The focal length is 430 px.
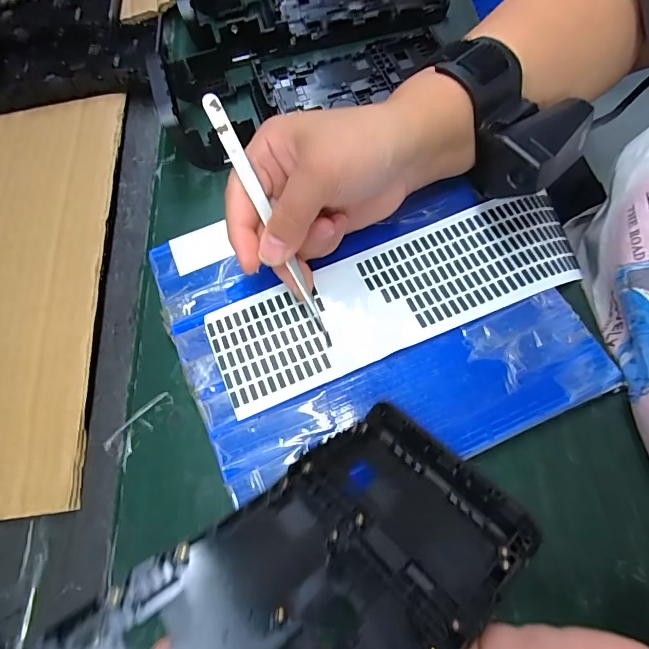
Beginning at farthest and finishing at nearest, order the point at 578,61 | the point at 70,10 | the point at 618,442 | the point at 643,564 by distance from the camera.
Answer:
1. the point at 70,10
2. the point at 578,61
3. the point at 618,442
4. the point at 643,564

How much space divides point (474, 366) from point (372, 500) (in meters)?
0.104

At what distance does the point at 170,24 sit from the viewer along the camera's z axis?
1.241ft

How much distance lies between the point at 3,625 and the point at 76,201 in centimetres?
23.6

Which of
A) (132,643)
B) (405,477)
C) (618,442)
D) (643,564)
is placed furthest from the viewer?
(618,442)

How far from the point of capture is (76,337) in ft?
0.810

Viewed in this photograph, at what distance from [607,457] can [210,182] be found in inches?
11.46

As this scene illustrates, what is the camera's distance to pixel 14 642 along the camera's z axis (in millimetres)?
197

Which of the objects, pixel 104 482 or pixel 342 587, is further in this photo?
pixel 104 482

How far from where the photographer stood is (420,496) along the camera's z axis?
16.4 cm

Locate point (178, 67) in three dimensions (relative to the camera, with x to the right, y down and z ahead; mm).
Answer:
(-105, -185, 307)

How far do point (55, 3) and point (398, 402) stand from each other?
474 millimetres

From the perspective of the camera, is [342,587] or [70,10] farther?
[70,10]

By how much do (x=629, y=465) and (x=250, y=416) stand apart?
0.187 meters

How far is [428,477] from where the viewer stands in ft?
0.560

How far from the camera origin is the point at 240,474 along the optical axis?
21.2 cm

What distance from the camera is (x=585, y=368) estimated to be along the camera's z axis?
224 mm

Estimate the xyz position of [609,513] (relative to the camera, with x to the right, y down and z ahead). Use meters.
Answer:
(0.134, 0.088, 0.206)

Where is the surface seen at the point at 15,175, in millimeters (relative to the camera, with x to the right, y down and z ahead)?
(-218, -105, 302)

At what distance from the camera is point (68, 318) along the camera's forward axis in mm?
252

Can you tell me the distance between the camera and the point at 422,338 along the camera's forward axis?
9.16 inches

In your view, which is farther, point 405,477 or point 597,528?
point 597,528
